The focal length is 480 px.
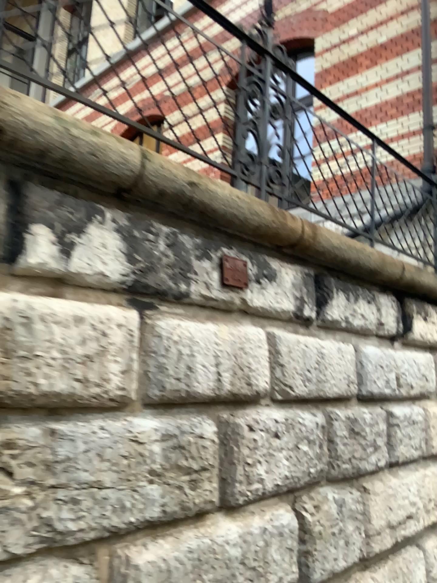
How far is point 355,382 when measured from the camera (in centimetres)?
314

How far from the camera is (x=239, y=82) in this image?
9.00 ft

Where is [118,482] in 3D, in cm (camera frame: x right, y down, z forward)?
(-36, 71, 172)

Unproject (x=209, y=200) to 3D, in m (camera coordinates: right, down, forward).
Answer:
(-0.04, -0.39, 2.20)

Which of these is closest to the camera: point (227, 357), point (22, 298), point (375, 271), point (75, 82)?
point (22, 298)

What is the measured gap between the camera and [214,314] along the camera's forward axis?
237 cm

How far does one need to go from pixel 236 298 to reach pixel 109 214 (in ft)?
2.61

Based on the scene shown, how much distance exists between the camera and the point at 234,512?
223 cm

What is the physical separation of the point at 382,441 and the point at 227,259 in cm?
176

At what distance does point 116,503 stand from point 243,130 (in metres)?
2.02

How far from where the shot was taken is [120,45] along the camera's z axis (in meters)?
2.14

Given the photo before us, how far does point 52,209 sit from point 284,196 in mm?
1653

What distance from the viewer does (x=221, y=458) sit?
219 cm

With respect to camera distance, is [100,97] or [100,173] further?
[100,97]

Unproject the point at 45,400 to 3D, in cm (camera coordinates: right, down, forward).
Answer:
(-58, 39, 164)

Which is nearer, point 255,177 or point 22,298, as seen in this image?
point 22,298

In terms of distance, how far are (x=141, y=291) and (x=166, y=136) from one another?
0.80 meters

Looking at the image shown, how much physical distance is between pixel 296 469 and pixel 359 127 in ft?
8.26

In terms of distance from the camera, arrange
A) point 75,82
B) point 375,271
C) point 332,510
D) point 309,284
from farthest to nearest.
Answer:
point 375,271
point 309,284
point 332,510
point 75,82

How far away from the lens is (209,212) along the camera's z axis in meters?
2.26

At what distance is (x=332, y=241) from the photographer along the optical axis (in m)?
2.99

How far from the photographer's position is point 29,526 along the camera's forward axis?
4.86 ft

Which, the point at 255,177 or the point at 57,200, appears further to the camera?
the point at 255,177
